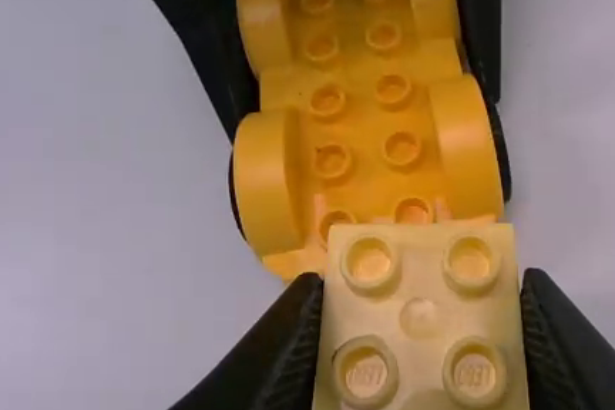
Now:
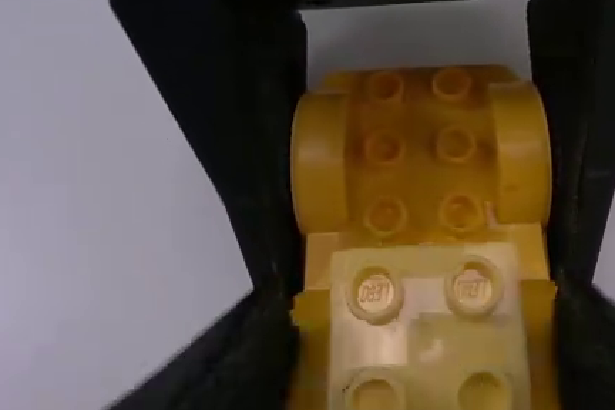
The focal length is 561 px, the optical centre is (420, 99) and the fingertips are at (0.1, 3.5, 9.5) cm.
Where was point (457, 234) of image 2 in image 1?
[383, 52]
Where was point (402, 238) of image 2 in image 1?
[337, 62]
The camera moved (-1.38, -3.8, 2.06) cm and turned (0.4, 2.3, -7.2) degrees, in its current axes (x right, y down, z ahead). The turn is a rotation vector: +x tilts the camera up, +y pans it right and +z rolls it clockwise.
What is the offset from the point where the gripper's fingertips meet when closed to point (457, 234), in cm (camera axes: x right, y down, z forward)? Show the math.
Same point in image 1: (383, 52)
Lens distortion: small
With the camera's turn undone = (383, 52) rotated by (-0.4, -2.3, 7.2) degrees = (366, 50)
Parallax in y = 50 − 234 = -184 px
Pixels from centre = 50 − 99 = -49 px
Depth = (focal length × move down − pixels from centre × move ahead) ÷ parallax = (561 × (-3.8) − (-49) × 2.06) ÷ (-184) = (-2131.8 − (-100.94)) ÷ (-184) = -2030.86 ÷ (-184) = 11.0 cm
Right of the camera = (x − centre x) × depth ÷ focal length = (457 − 420) × 11.0 ÷ 561 = 0.7 cm
Down from the camera = (y − centre y) × depth ÷ focal length = (234 − 99) × 11.0 ÷ 561 = 2.6 cm
Offset = (right, down, depth) − fingertips = (0.7, 2.6, 11.0) − (0.1, 3.5, 9.5) = (0.6, -0.9, 1.5) cm
Is that point where the fingertips would close? no
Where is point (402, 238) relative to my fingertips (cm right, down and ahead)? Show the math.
Same point in image 1: (337, 62)
Lens distortion: small
With the camera's turn undone = (337, 62) rotated by (-0.4, -2.3, 7.2) degrees = (319, 54)
Parallax in y = 54 − 238 = -184 px
Pixels from centre = 54 − 99 = -45 px
Depth = (focal length × move down − pixels from centre × move ahead) ÷ parallax = (561 × (-3.8) − (-45) × 2.06) ÷ (-184) = (-2131.8 − (-92.7)) ÷ (-184) = -2039.1 ÷ (-184) = 11.1 cm
Right of the camera = (x − centre x) × depth ÷ focal length = (402 − 420) × 11.1 ÷ 561 = -0.4 cm
Down from the camera = (y − centre y) × depth ÷ focal length = (238 − 99) × 11.1 ÷ 561 = 2.8 cm
Offset = (right, down, depth) − fingertips = (-0.4, 2.8, 11.1) − (0.1, 3.5, 9.5) = (-0.5, -0.7, 1.6) cm
Is that point where the fingertips would close? no
